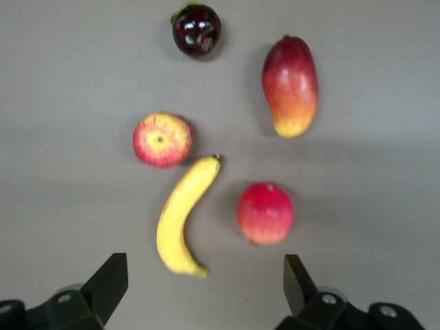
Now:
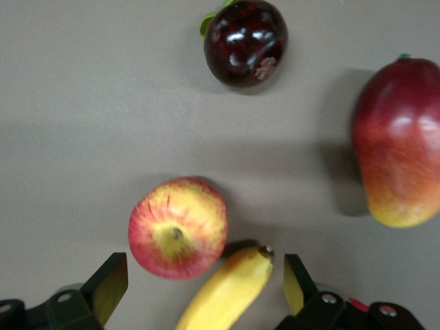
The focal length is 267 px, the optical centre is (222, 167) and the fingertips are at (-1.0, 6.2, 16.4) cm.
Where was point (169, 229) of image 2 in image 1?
[155, 136]
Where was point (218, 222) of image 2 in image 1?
[183, 132]
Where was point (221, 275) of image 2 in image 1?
[189, 172]
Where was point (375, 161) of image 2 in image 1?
[270, 96]
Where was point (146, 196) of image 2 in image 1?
[142, 119]
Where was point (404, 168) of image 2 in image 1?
[284, 99]
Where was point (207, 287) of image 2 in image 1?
[181, 180]
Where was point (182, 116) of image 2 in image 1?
[163, 77]
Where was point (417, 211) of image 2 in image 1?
[294, 124]
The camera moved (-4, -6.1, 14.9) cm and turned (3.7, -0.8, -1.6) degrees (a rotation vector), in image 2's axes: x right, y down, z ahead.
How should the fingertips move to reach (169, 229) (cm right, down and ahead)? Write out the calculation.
Same point in image 1: (155, 136)
Lens distortion: small
Corrected for the turn = (155, 136) rotated by (-3.7, 0.8, 1.6) degrees = (160, 152)
Disparity in y = 152 − 229 = -77 px
Pixels from centre = 152 − 167 = -15 px
Depth = (focal length × move down − pixels from centre × move ahead) / disparity = (267 × (-6.1) − (-15) × 14.9) / (-77) = (-1628.7 − (-223.5)) / (-77) = -1405.2 / (-77) = 18.2 cm
Right of the camera = (x − centre x) × depth / focal length = (169 − 222) × 18.2 / 267 = -3.6 cm
Down from the camera = (y − centre y) × depth / focal length = (229 − 167) × 18.2 / 267 = 4.2 cm
Offset = (right, down, depth) − fingertips = (-3.6, 4.2, 18.2) − (-1.0, 6.2, 16.4) = (-2.6, -2.0, 1.8) cm
If I closed now, would that point be between the fingertips? no
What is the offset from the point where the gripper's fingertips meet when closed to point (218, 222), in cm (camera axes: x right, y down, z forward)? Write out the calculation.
Same point in image 1: (183, 132)
Lens distortion: small
Corrected for the turn = (183, 132) rotated by (-3.7, 0.8, 1.6) degrees = (188, 148)
Disparity in y = 148 − 222 = -74 px
Pixels from centre = 148 − 167 = -19 px
Depth = (focal length × move down − pixels from centre × move ahead) / disparity = (267 × (-6.1) − (-19) × 14.9) / (-74) = (-1628.7 − (-283.1)) / (-74) = -1345.6 / (-74) = 18.2 cm
Right of the camera = (x − centre x) × depth / focal length = (218 − 222) × 18.2 / 267 = -0.3 cm
Down from the camera = (y − centre y) × depth / focal length = (222 − 167) × 18.2 / 267 = 3.7 cm
Offset = (right, down, depth) − fingertips = (-0.3, 3.7, 18.2) − (-1.0, 6.2, 16.4) = (0.7, -2.5, 1.8) cm
If I closed now, would that point be between the fingertips? no
